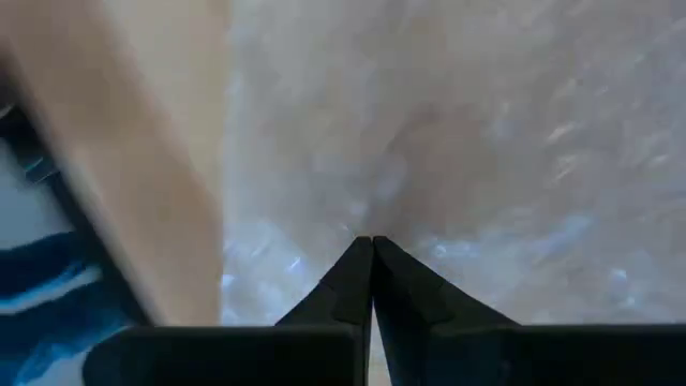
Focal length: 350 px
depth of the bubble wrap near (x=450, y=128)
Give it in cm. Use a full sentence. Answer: In camera coordinates, the bubble wrap near (x=450, y=128) has a depth of 10.0 cm.
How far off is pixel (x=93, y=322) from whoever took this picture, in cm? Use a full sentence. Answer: Pixel (x=93, y=322) has a depth from the camera of 15.3 cm.
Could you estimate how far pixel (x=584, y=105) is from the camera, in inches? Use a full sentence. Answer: The estimated depth of pixel (x=584, y=105) from the camera is 3.6 in.
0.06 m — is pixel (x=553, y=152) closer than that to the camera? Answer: no
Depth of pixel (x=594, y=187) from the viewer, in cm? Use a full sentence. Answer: Seen from the camera, pixel (x=594, y=187) lies at a depth of 9.5 cm.
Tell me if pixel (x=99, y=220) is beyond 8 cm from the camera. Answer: yes
